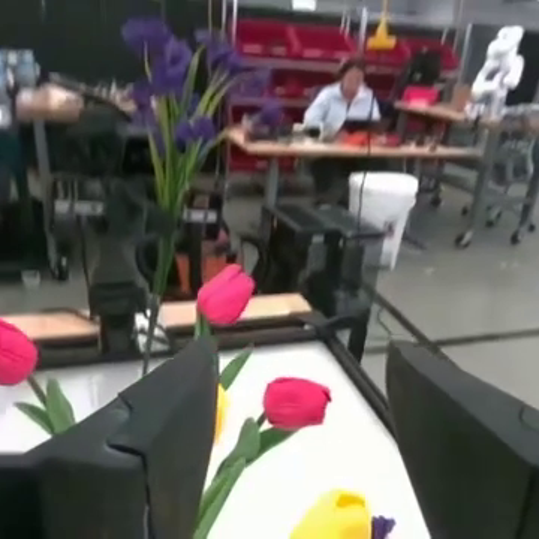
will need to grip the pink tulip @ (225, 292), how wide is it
~4.6 centimetres
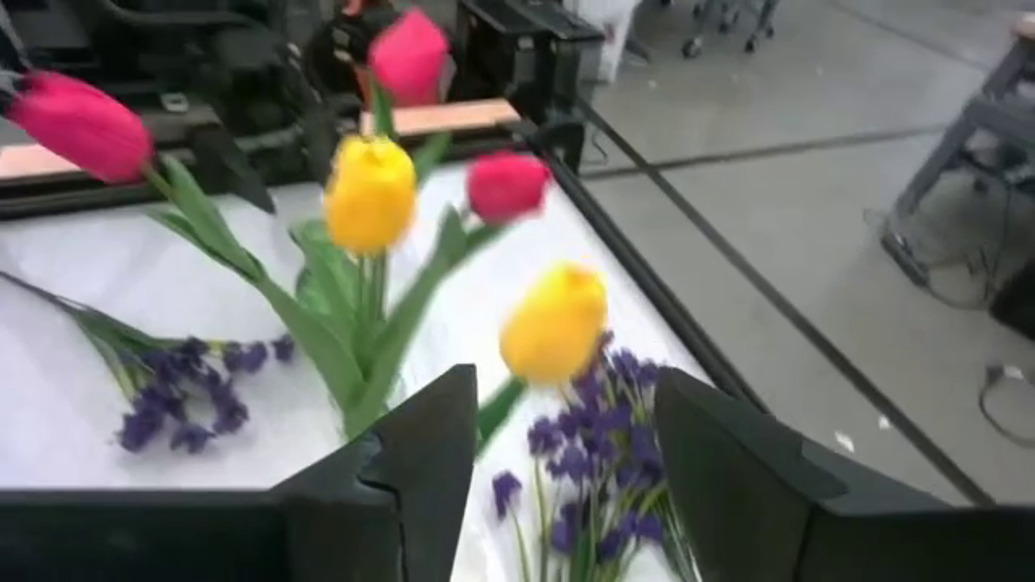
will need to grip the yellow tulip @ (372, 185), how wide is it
~3.3 centimetres
